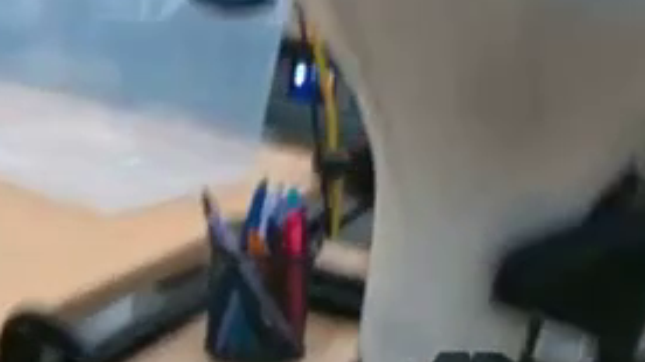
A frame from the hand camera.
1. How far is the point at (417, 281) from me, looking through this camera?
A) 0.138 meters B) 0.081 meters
A)
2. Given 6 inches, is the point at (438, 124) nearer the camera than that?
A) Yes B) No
A)
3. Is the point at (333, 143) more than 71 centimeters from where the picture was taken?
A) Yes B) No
A)
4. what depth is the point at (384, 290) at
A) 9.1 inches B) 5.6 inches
B)
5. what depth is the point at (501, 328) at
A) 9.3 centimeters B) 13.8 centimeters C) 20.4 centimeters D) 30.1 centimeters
B)
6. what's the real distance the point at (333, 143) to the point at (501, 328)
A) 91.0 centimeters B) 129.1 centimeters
A)
